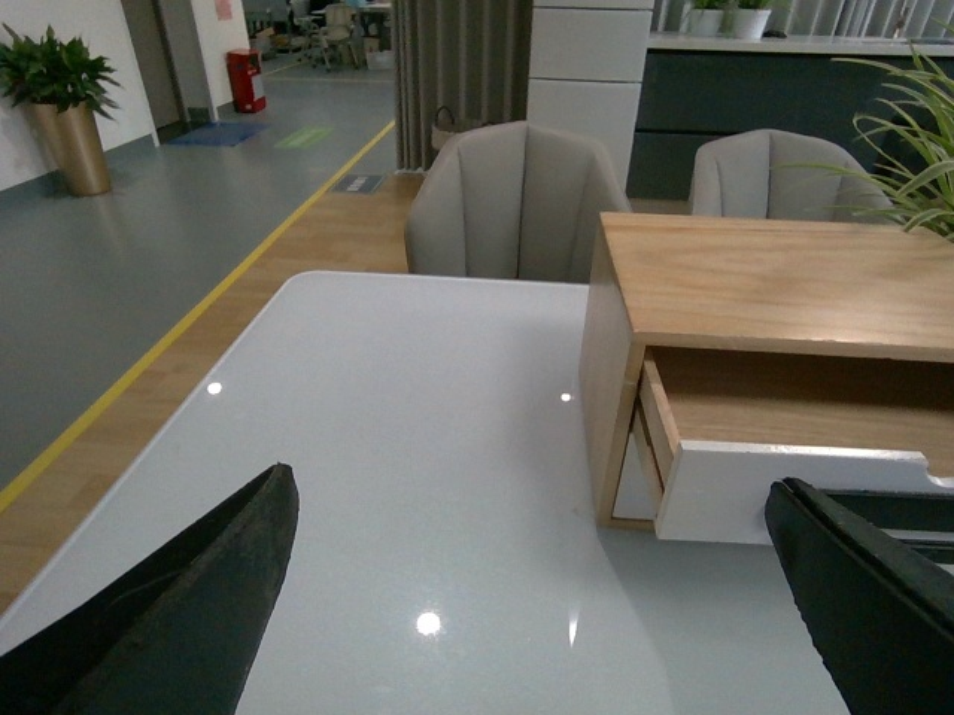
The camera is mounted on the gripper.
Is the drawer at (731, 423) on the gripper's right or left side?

Right

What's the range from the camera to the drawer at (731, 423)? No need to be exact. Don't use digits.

Forty-five centimetres

